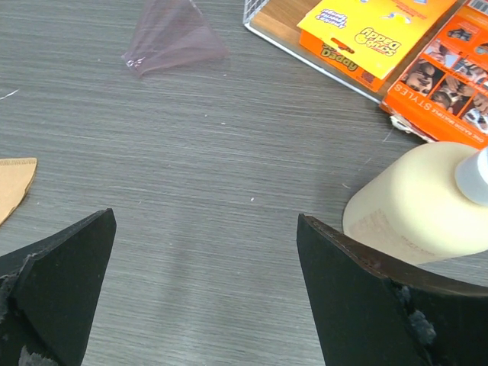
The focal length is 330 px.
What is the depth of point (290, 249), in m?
0.31
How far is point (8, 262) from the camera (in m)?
0.09
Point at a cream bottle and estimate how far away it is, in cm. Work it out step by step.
Position in the image: (433, 213)
Edge pixels: (437, 142), (437, 260)
Span in the image = 260 − 142 = 118 px
Actual span ≈ 7.9 cm
Depth = focal length × actual span ÷ span in the image = 330 × 7.9 ÷ 118 = 22.1 cm
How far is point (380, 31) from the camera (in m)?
0.33
